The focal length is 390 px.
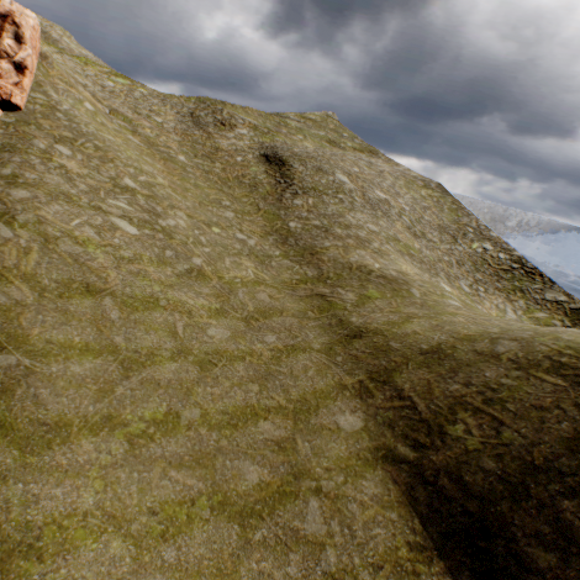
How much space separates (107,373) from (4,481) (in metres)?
4.52

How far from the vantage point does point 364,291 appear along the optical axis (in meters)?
24.0

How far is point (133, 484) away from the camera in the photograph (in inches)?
456

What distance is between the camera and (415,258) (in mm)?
34106

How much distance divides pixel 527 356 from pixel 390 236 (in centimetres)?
1915

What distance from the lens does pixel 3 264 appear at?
14826mm

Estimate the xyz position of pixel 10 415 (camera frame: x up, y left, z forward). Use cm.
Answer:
(-381, 853, 1153)

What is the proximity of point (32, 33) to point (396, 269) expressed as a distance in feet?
97.4

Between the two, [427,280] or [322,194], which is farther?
[322,194]

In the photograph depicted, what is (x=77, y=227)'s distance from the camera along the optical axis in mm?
18451

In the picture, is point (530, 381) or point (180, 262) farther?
point (180, 262)

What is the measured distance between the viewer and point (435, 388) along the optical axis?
16.4 meters

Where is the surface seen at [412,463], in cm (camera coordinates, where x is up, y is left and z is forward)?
(-605, -425, 1420)

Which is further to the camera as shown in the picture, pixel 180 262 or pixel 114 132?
pixel 114 132

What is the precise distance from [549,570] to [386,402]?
659 centimetres

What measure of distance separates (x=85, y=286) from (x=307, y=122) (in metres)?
58.4

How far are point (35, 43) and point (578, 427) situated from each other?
37200 mm

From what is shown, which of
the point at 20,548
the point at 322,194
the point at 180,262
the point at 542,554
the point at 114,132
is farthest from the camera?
the point at 322,194

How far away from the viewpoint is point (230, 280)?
22312 millimetres

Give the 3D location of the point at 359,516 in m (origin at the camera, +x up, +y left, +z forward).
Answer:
(-7.21, -2.19, 12.86)

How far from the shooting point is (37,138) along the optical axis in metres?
21.6

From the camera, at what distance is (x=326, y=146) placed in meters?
55.8

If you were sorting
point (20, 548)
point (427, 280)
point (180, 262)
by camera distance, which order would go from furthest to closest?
1. point (427, 280)
2. point (180, 262)
3. point (20, 548)
